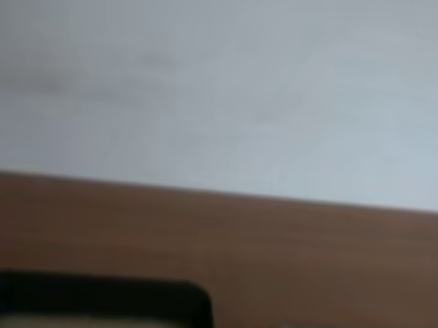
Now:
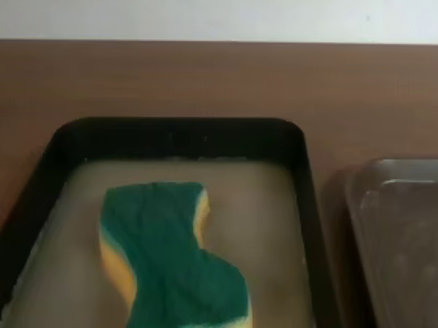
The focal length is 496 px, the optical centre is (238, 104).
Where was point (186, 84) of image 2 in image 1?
[107, 229]
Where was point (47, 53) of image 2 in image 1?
out of view
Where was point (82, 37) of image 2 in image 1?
[11, 169]
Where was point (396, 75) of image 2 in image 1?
[304, 233]
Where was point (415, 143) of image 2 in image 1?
[315, 308]
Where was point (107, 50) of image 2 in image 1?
[33, 186]
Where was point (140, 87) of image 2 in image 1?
[62, 230]
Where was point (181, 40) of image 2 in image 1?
[109, 180]
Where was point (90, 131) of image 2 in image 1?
[5, 283]
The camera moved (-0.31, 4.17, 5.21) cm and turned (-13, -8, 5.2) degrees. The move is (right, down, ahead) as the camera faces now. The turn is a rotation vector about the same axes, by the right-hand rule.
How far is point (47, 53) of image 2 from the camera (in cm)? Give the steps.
In image 1: out of view, so can't triangulate
Depth by eye ≈ 59.3 cm
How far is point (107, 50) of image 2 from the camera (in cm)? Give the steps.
In image 1: (33, 186)
Lens distortion: small
With the camera's turn undone = (33, 186) rotated by (13, 8, -5.2) degrees = (115, 86)
Parallax in y = 86 - 50 = 36 px
Pixels from centre = 86 - 104 = -18 px
Depth = (focal length · move down - pixels from centre · move ahead) / parallax = (496 · 4.17 - (-18) · 5.21) / 36 = (2068.32 - (-93.78)) / 36 = 2162.1 / 36 = 60.1 cm
